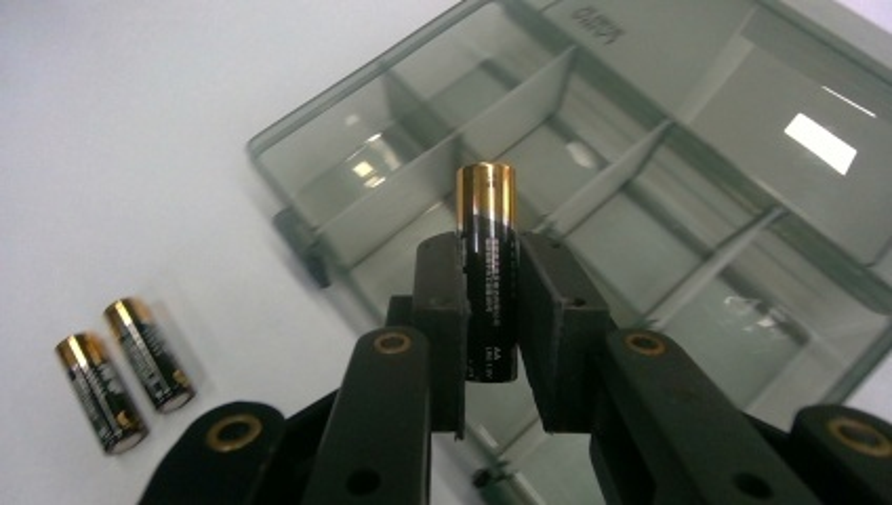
> How long is it, the battery seen at (106,402)?
a. 28 millimetres b. 51 millimetres c. 90 millimetres d. 161 millimetres
b.
> Compute the depth of the battery seen at (106,402) in camera coordinates.
a. 118 millimetres b. 170 millimetres c. 245 millimetres d. 353 millimetres
b.
